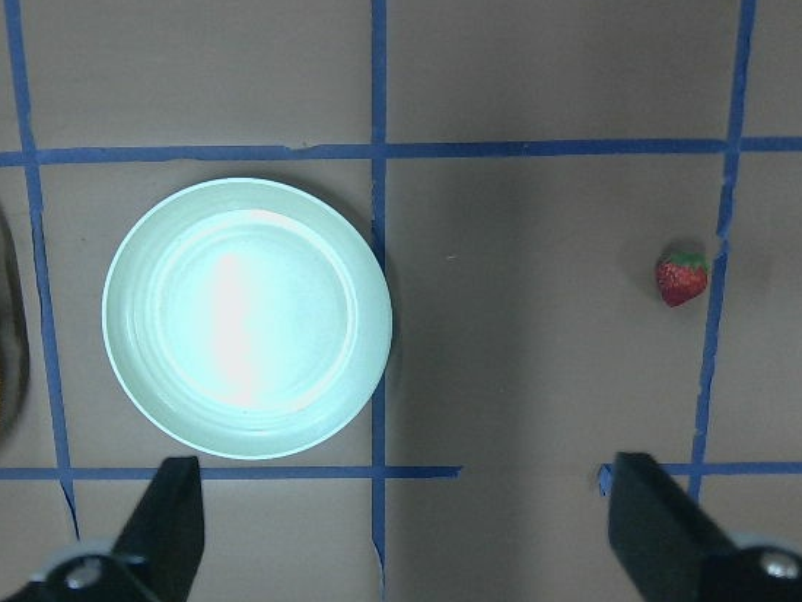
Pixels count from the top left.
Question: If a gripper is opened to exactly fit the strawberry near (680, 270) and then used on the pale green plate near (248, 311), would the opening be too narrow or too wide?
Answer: too narrow

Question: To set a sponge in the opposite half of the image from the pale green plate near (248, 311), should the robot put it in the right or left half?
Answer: right

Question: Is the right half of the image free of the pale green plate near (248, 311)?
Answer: yes

